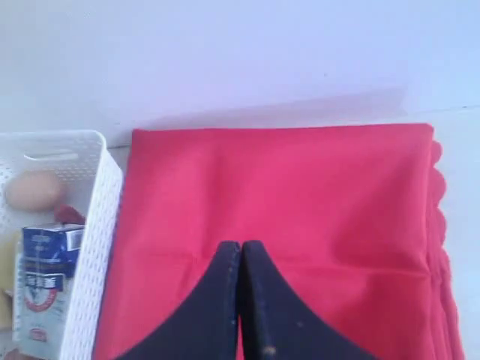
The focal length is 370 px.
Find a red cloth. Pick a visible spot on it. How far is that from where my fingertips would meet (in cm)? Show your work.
Where the fingertips would meet: at (236, 263), depth ≈ 12.0 cm
Red cloth: at (300, 188), depth ≈ 32.4 cm
Ahead = object depth - fingertip depth = 32.4 - 12.0 = 20.4 cm
Right of the fingertips ≈ 5.5 cm
Down from the fingertips ≈ -1.2 cm
Distance = √(ahead² + right² + down²) = √(20.4² + 5.5² + (-1.2)²) = 21.2 cm
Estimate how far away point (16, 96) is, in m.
0.320
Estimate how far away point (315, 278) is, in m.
0.310
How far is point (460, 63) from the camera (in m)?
0.306
